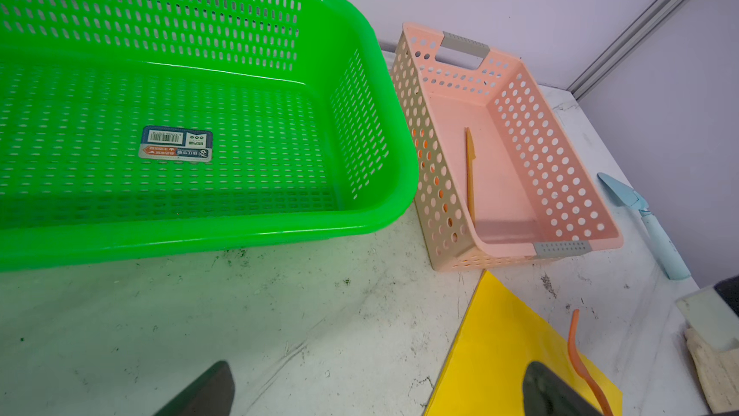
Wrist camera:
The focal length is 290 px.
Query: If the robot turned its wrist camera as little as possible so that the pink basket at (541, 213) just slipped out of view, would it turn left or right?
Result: left
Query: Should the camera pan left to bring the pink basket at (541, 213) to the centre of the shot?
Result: no
